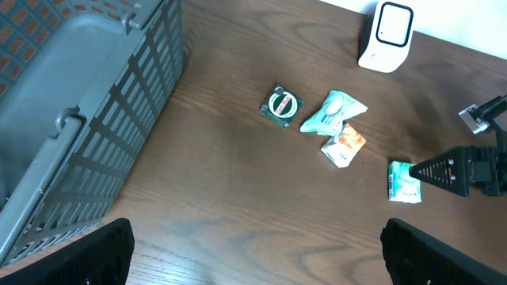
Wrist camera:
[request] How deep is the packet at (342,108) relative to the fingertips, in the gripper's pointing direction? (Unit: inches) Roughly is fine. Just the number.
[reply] 16
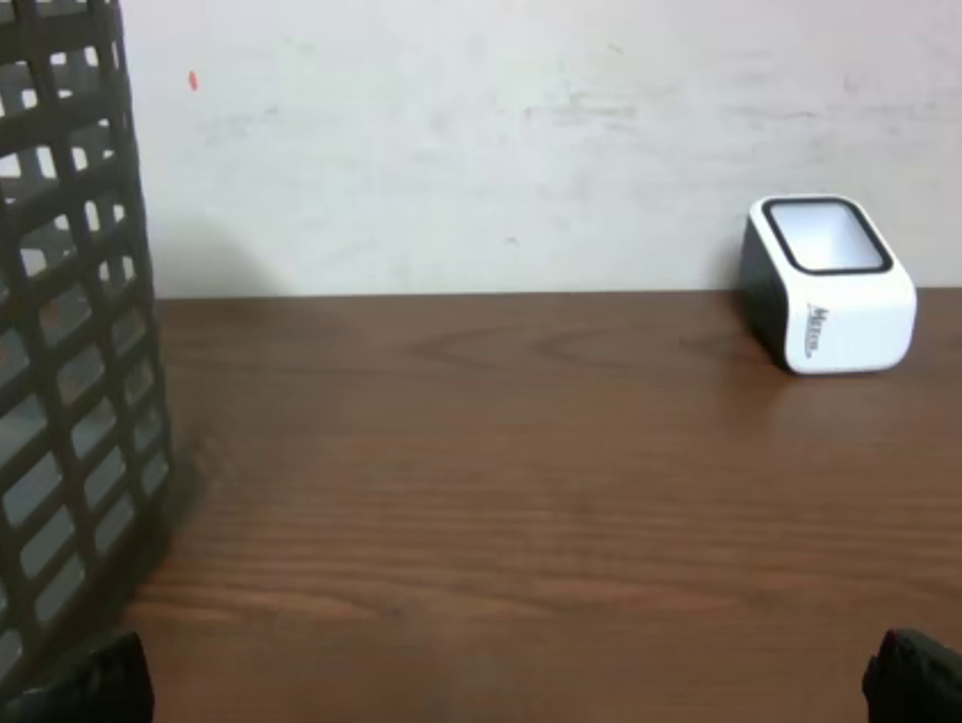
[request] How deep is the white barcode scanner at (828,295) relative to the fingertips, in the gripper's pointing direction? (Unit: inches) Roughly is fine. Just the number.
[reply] 15
